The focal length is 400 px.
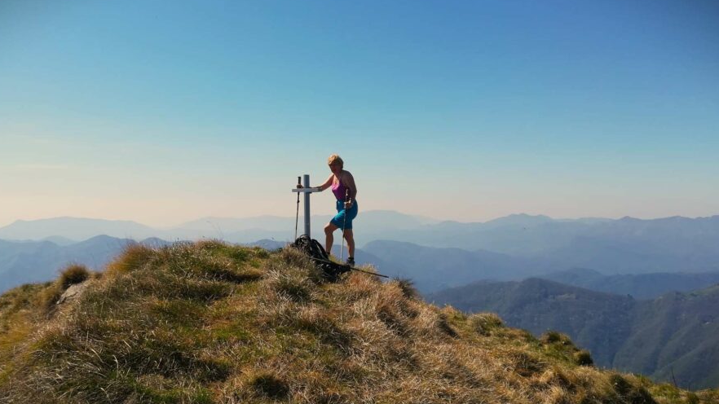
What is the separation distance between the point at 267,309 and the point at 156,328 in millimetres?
1919

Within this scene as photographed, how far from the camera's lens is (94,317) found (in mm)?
6070

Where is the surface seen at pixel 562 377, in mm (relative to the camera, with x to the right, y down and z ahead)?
(4514, 3937, 9166)

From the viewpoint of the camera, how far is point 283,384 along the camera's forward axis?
17.4ft

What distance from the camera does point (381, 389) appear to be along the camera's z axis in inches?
224

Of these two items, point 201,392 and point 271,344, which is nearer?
point 201,392

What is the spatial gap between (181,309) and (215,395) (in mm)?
2554

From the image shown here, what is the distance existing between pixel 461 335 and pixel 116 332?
8396 millimetres

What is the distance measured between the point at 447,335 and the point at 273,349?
5270mm

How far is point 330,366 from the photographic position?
595cm

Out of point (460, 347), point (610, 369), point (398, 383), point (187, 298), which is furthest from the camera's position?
point (610, 369)

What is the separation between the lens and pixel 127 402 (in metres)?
4.56

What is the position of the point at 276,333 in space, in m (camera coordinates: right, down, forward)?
(-1.41, 2.25, 6.74)

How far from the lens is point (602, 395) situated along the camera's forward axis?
911 cm

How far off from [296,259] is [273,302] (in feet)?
8.90

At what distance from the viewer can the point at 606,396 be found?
30.1ft

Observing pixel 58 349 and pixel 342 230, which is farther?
pixel 342 230

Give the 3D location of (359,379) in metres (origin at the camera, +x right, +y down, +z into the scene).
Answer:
(-0.02, 2.61, 5.85)

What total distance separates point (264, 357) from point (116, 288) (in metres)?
3.53

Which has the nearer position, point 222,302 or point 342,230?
point 222,302

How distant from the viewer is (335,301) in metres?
8.70

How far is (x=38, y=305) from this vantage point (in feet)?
33.0

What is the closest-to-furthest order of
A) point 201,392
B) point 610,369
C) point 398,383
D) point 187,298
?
1. point 201,392
2. point 398,383
3. point 187,298
4. point 610,369
